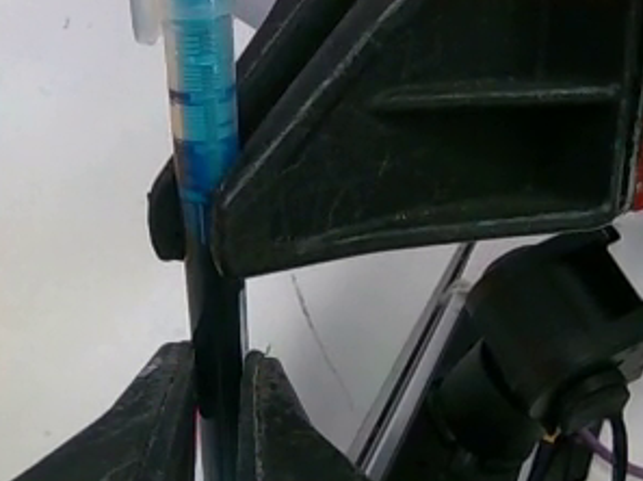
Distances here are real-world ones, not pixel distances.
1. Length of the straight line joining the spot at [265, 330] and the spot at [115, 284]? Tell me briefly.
Roughly 9.3cm in a straight line.
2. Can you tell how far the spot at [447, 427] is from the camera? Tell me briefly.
Somewhere near 48.8cm.
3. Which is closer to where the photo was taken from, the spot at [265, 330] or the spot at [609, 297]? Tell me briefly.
Closer: the spot at [609, 297]
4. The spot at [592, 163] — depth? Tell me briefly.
15.6cm from the camera.
